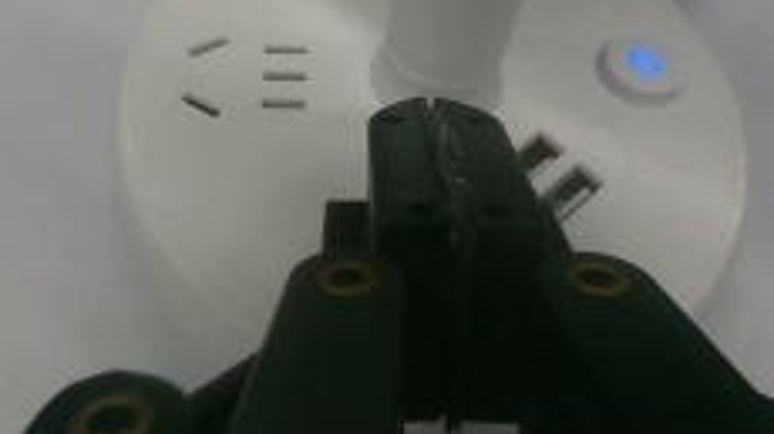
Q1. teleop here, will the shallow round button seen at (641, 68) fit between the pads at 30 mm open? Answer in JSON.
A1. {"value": true}

